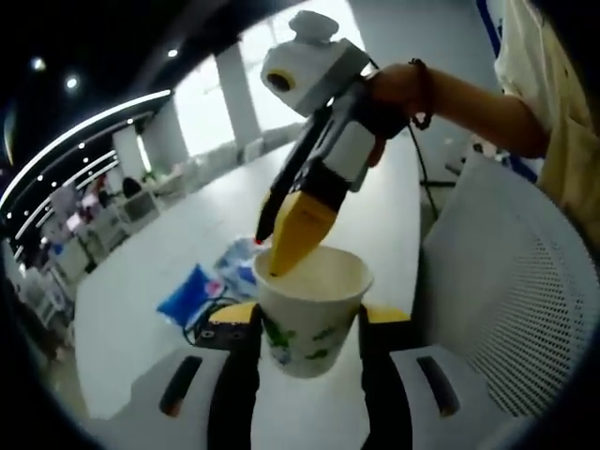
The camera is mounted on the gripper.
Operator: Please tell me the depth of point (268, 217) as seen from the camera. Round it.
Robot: approx. 20 cm
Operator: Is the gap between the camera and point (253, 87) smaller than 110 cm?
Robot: no
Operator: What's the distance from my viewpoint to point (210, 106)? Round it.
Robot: approx. 292 cm
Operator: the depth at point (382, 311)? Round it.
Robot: approx. 9 cm
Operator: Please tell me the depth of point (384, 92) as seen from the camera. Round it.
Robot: approx. 13 cm
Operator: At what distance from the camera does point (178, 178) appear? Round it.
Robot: approx. 263 cm
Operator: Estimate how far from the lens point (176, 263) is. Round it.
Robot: approx. 44 cm
